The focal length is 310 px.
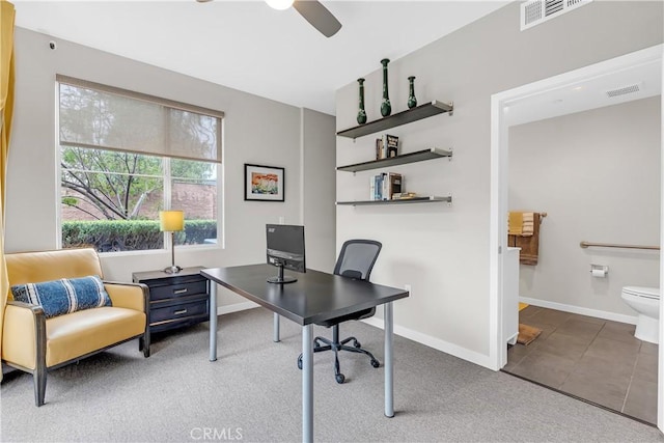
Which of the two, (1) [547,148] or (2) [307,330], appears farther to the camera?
(1) [547,148]

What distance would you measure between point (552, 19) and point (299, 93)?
2.74 metres

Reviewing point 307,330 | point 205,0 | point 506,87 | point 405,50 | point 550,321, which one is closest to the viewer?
point 307,330

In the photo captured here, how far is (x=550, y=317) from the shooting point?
3.63 meters

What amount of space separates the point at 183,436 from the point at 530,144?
4846 millimetres

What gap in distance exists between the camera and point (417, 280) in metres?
3.02

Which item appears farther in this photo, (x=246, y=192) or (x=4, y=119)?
(x=246, y=192)

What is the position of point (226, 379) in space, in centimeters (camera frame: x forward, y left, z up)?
(227, 76, -114)

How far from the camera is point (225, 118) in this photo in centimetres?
385

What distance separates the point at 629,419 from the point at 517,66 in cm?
238

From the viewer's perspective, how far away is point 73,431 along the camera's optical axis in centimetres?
172

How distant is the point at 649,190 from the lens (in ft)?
10.9

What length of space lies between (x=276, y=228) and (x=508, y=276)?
2059 millimetres

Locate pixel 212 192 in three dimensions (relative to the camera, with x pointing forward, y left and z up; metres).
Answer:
(3.83, 1.47, 0.36)

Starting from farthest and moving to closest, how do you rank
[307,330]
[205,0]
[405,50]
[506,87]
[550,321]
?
[550,321]
[405,50]
[506,87]
[205,0]
[307,330]

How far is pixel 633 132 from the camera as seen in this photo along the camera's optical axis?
341 centimetres

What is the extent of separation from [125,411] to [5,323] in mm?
1077

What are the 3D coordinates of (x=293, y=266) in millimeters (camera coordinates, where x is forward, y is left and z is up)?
(2098, 261, -300)

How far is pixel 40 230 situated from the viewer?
2.73 m

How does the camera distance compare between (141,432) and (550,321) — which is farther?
(550,321)

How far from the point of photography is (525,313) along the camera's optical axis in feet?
12.5

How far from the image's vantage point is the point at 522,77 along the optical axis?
2.29 m

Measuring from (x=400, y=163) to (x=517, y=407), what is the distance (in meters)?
2.14
